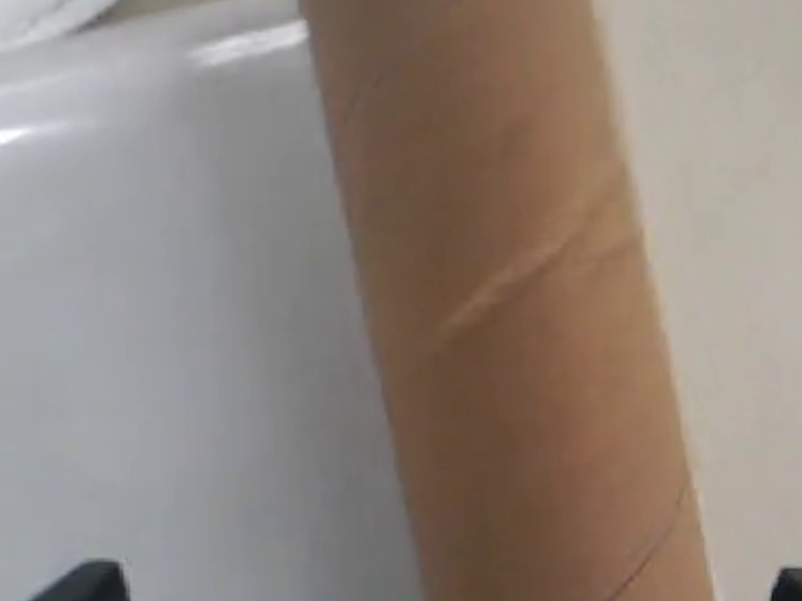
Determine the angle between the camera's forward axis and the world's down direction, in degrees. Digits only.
23
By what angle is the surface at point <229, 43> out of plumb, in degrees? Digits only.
68
